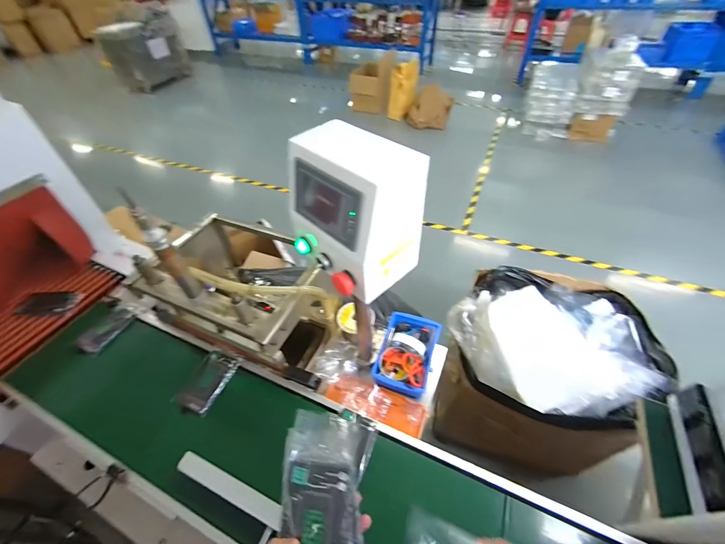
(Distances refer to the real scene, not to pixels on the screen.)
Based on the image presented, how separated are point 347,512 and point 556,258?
6.892 ft

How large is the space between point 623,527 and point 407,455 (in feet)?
1.54

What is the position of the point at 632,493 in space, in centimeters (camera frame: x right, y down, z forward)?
(60.9, 49.9, 71.2)

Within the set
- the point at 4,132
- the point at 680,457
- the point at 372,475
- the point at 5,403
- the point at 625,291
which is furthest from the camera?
the point at 625,291

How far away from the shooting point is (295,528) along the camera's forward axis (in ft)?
1.14

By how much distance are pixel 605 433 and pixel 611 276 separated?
4.684ft

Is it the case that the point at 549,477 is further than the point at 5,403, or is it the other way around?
the point at 549,477

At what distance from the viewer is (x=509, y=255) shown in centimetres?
210.3

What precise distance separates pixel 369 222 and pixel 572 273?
6.660ft

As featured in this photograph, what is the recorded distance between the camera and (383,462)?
1.948 ft

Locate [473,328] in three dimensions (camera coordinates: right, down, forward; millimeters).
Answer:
(356, 181, 1014)

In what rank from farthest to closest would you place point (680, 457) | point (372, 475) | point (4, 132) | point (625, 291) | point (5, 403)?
1. point (625, 291)
2. point (4, 132)
3. point (5, 403)
4. point (680, 457)
5. point (372, 475)

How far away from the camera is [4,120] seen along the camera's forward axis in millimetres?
1099

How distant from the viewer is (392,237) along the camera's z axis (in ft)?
1.46

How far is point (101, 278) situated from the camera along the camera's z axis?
1007 mm

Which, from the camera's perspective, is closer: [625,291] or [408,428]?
[408,428]

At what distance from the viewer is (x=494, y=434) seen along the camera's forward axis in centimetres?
108.4

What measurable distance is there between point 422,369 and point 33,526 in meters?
1.42

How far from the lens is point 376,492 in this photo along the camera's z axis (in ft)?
1.87

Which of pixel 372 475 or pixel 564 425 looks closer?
pixel 372 475

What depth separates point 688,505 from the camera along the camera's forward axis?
1.993ft

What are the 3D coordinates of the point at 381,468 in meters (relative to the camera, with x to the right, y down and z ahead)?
(0.035, 0.366, 0.589)

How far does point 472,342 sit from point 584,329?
1.204ft
